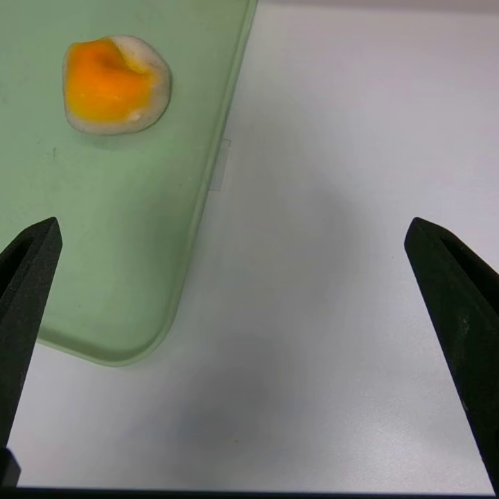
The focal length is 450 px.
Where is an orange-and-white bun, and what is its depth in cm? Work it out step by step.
Location: (116, 73)
Edge pixels: (63, 86), (169, 82)
Apparent span = sqrt((169 - 63)**2 + (86 - 82)**2) = 106 px
Real span ~ 5.9 cm
Depth = focal length * real span / apparent span = 450 * 5.9 / 106 = 25.0 cm
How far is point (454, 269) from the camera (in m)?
0.093
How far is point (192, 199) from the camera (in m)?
0.257
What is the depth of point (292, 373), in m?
0.230
